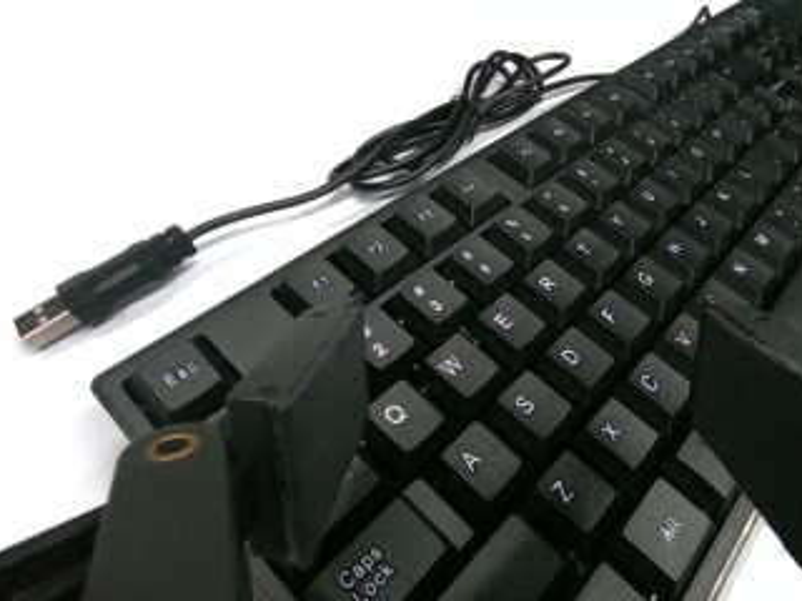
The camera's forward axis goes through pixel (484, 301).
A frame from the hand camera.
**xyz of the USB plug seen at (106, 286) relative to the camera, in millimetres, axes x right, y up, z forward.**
(-100, 4, 143)

